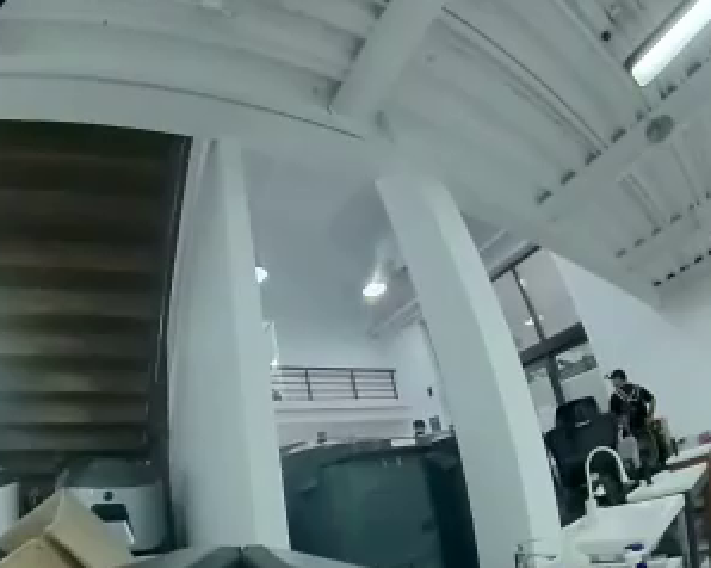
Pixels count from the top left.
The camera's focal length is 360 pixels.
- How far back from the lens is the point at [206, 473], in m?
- It's 1.234m away.
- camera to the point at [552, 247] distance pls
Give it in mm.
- Depth: 3314mm.
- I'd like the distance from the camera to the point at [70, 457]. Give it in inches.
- It's 72.8in away.
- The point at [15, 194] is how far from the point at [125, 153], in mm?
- Best guess: 627mm.
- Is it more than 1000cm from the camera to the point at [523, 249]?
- Nope
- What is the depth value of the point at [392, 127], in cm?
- It's roughly 209.5cm from the lens.
